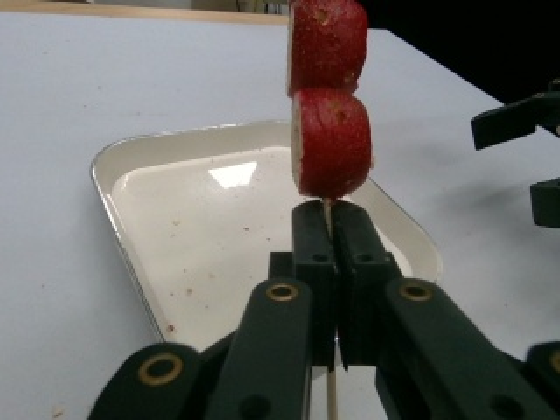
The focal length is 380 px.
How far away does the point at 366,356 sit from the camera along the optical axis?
0.252 ft

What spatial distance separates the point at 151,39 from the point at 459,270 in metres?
0.33

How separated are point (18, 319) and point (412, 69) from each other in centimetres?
47.7

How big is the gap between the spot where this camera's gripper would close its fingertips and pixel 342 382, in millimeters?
79

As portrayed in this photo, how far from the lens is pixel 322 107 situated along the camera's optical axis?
0.09 m

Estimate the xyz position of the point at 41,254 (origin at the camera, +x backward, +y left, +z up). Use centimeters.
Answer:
(-16.9, 10.6, -2.0)

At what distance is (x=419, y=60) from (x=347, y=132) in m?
0.49

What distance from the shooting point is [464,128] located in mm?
377

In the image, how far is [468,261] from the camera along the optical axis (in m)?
0.23

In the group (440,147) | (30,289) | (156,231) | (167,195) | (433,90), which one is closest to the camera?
(30,289)

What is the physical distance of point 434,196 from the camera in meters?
0.28

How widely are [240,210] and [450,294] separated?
12.5cm

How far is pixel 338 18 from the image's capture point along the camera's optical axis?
0.293 ft

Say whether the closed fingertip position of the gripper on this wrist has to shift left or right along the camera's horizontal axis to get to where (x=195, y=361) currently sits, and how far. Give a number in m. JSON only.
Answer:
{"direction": "left", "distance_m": 0.025}

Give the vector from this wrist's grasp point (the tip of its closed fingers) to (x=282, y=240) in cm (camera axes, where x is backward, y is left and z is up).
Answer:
(-9.1, 1.0, -0.9)

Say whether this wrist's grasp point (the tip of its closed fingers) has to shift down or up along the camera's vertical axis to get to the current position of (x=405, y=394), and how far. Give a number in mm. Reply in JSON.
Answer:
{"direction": "down", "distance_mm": 24}

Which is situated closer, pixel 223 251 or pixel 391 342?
pixel 391 342

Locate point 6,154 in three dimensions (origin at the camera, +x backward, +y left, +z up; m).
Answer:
(-0.208, 0.149, 0.030)

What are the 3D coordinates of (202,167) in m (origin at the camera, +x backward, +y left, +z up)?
(-0.234, 0.048, 0.026)

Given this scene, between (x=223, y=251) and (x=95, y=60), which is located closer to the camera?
(x=223, y=251)

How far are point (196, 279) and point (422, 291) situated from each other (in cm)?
12.4

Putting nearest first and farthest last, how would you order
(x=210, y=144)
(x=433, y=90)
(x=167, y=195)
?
1. (x=167, y=195)
2. (x=210, y=144)
3. (x=433, y=90)

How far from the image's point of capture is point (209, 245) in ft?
0.62

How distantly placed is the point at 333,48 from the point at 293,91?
14 mm

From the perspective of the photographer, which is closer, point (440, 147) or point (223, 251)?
point (223, 251)

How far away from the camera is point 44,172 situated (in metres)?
0.20

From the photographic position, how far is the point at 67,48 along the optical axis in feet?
1.01
